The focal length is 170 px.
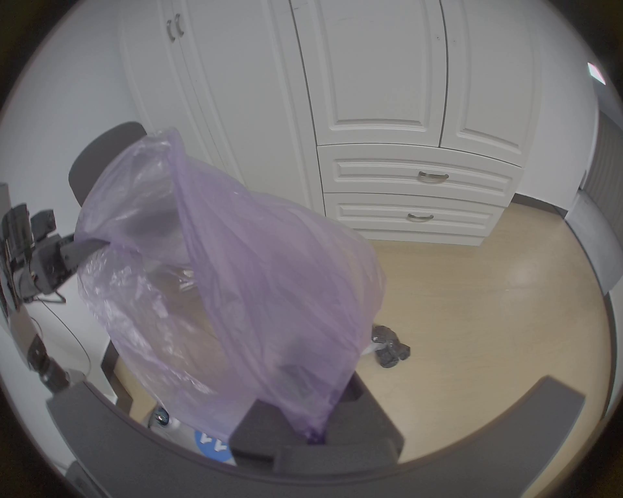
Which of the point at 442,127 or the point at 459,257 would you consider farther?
the point at 459,257

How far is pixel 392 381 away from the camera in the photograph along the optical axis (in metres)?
0.398

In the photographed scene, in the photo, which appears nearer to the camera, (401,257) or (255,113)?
(255,113)

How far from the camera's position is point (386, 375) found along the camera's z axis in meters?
0.414

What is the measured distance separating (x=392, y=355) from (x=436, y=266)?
438 mm

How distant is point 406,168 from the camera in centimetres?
48.3

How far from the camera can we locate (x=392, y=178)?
0.527 m

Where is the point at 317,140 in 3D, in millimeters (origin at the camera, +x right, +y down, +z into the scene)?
(19, -353, 491)

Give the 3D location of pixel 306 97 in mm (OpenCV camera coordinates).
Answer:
(-15, -447, 390)

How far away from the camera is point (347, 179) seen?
57.5 centimetres

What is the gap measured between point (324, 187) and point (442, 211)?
1.592 feet

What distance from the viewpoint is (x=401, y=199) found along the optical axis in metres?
0.578

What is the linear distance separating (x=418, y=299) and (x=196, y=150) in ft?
3.556

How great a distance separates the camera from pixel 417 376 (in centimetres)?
38.7

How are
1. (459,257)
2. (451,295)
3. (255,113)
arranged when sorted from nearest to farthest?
(255,113) < (451,295) < (459,257)

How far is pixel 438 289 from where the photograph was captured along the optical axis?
560 millimetres

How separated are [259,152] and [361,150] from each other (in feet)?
1.197

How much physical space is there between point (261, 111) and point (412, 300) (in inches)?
33.14

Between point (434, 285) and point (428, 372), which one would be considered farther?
point (434, 285)

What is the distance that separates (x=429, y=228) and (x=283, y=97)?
0.748m

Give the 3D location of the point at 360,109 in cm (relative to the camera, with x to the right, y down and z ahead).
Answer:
(14.1, -40.5, 39.2)

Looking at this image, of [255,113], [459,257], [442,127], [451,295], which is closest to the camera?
[442,127]

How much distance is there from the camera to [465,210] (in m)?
0.528
